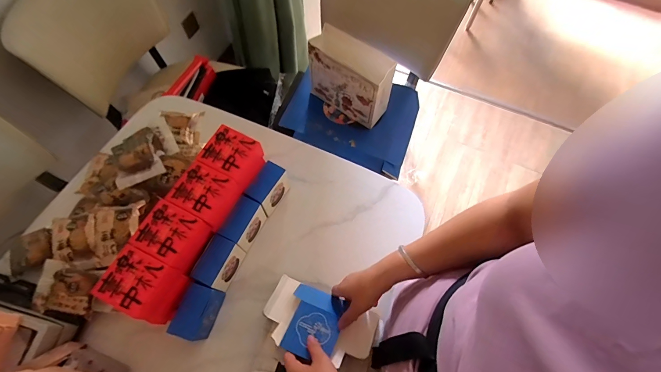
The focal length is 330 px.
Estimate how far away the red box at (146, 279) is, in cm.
53.3
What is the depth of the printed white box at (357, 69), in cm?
103.5
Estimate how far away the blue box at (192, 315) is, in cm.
59.1
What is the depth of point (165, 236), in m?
0.528
